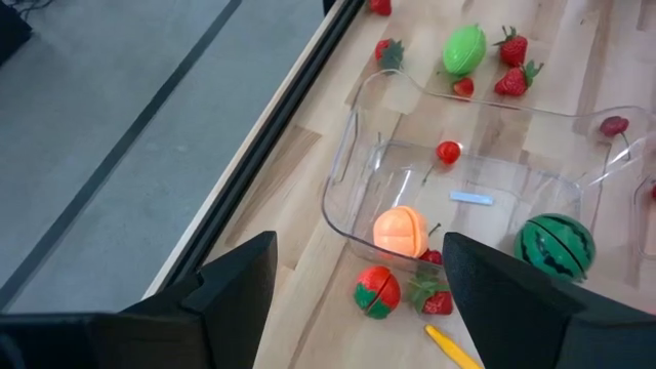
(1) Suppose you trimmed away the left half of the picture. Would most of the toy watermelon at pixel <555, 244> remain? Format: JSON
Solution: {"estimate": "yes"}
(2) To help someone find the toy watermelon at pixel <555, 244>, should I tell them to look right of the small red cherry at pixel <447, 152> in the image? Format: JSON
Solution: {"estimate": "yes"}
